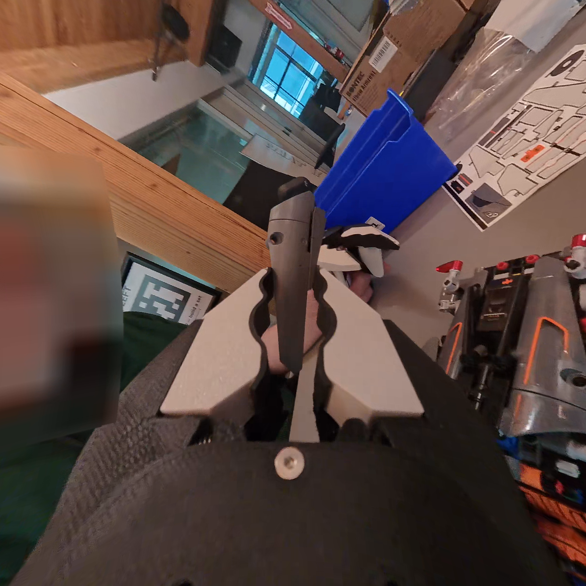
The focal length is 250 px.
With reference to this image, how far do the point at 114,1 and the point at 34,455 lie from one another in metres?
4.715

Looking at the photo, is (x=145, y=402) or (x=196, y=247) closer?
(x=145, y=402)

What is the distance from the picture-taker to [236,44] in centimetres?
464.8

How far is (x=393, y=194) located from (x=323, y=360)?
339 mm

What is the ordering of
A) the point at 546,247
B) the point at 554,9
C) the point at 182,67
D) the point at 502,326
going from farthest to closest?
the point at 182,67 → the point at 554,9 → the point at 546,247 → the point at 502,326

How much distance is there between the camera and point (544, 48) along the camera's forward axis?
0.946 ft

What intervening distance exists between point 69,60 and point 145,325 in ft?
12.474

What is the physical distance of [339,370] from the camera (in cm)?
7.4

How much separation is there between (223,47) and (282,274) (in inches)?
253.69

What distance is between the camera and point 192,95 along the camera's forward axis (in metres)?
3.592

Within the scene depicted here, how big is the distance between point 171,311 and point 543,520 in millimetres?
903

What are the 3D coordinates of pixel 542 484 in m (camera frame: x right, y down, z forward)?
(0.104, 0.079, 0.102)

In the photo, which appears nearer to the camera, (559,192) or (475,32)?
(559,192)

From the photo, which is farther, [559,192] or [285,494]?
[559,192]

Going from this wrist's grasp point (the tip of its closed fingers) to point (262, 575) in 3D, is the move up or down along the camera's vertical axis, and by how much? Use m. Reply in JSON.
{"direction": "down", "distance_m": 0.057}

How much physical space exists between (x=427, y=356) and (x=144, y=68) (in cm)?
480.5

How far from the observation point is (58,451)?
26.2cm

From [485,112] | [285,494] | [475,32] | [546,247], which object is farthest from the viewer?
[475,32]

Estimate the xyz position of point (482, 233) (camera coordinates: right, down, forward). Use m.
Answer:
(0.189, -0.059, 0.245)

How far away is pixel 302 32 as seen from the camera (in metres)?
3.582

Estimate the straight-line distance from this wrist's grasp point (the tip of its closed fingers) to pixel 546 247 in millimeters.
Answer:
199

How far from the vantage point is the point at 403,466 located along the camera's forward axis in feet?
0.161

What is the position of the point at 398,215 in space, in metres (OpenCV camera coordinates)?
(0.158, -0.117, 0.370)

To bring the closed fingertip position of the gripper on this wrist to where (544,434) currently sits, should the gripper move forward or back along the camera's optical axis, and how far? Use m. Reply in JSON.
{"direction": "back", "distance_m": 0.044}

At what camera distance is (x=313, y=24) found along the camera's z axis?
4483 millimetres

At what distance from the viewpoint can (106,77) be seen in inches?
109.39

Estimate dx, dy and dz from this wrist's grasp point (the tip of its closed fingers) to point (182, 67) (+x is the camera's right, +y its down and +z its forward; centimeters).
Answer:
(-171.3, -349.8, 367.4)
